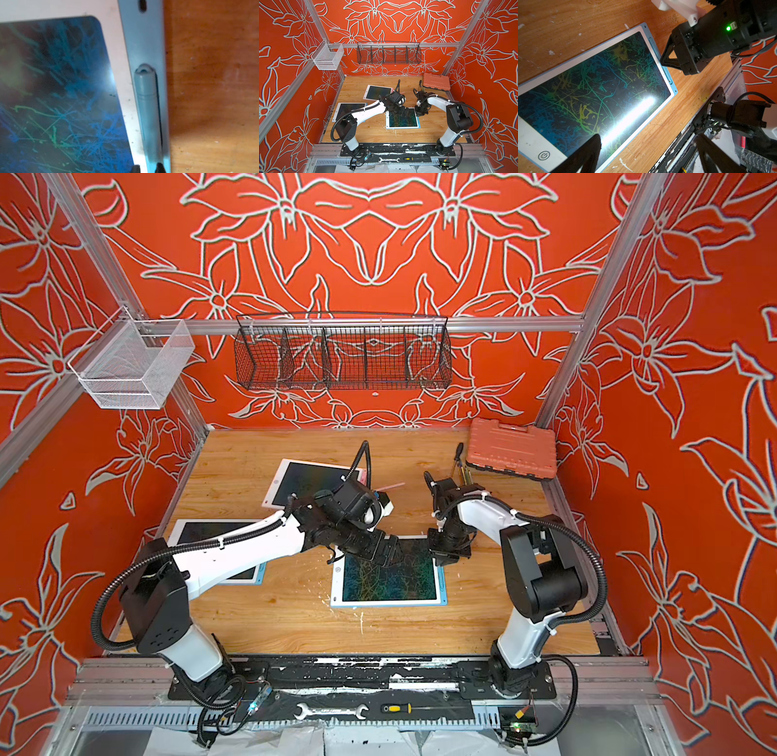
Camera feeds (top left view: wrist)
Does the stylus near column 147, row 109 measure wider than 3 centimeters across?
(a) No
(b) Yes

(a) No

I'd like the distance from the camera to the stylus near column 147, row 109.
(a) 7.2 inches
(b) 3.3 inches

(b) 3.3 inches

